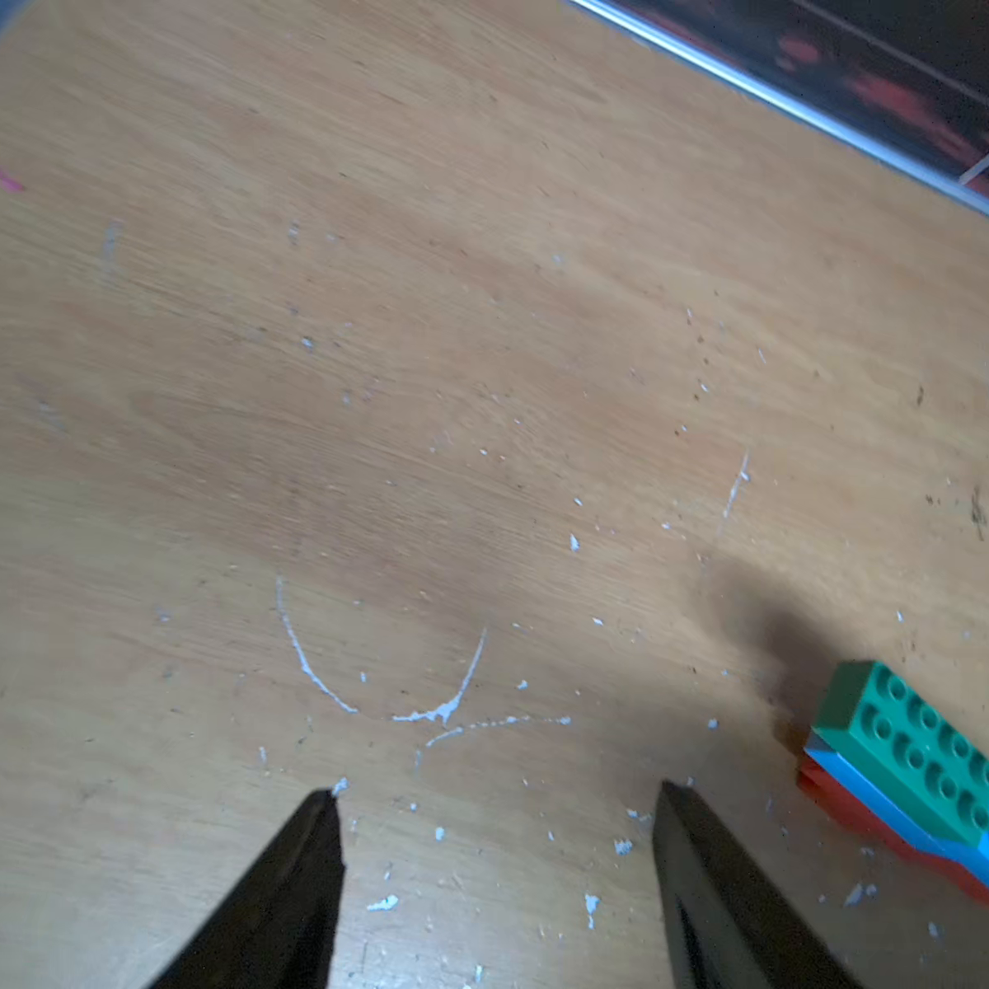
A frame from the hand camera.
To line up with the long green brick, the gripper must shift right.
The depth of the long green brick is 211 mm.
